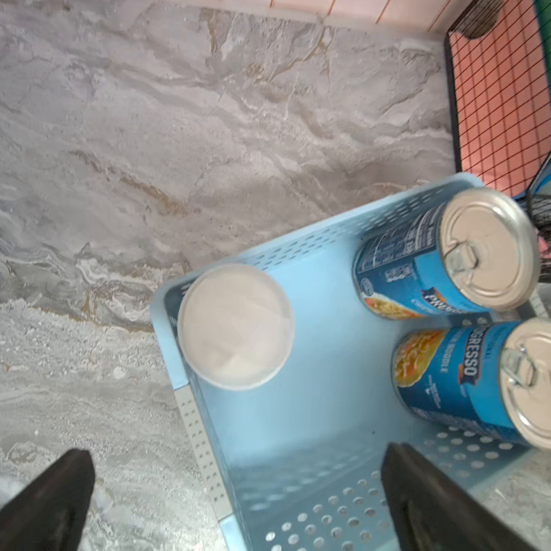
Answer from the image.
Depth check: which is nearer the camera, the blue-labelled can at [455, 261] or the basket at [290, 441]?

blue-labelled can

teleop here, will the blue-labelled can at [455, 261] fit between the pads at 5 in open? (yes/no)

Yes.

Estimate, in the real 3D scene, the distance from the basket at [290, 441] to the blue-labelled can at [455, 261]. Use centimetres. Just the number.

19

